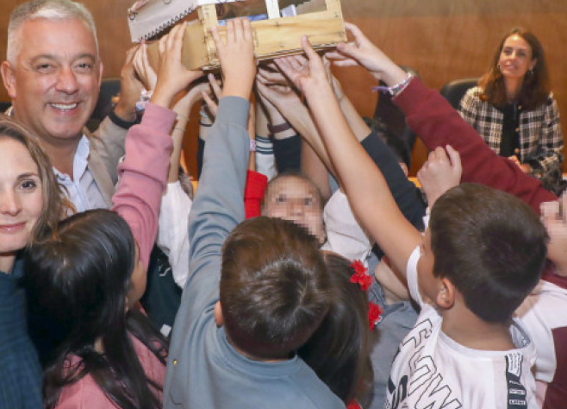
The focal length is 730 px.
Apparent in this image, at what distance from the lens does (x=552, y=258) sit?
168 centimetres

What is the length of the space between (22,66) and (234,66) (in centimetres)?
64

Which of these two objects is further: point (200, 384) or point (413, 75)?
point (413, 75)

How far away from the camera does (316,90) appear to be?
5.20ft

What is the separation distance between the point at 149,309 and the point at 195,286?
0.60 metres

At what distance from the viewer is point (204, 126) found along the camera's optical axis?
2.07 meters

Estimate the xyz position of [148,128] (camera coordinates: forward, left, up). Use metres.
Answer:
(1.58, 0.29, 0.16)

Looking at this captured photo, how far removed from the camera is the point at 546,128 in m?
4.19

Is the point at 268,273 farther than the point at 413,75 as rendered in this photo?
No

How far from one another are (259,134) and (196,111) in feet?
9.48

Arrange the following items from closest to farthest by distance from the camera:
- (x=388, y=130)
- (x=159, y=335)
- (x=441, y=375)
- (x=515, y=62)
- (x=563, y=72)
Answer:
(x=441, y=375)
(x=159, y=335)
(x=388, y=130)
(x=515, y=62)
(x=563, y=72)

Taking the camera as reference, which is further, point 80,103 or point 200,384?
point 80,103

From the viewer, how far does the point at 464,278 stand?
130 centimetres

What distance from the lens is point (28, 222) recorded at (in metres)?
1.41

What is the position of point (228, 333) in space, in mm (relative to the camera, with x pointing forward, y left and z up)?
(1156, 86, -203)

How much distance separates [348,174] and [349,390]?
47cm

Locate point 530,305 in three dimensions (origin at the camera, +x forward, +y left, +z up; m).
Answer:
(1.51, -0.50, -0.21)

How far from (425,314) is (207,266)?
483 mm

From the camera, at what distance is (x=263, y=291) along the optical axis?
43.6 inches

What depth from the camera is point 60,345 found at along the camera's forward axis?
1.39m

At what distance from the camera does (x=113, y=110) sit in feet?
6.41

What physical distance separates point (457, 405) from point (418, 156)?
159 inches

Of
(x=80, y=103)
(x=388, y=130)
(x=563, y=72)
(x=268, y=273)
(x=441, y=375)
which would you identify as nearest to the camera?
(x=268, y=273)
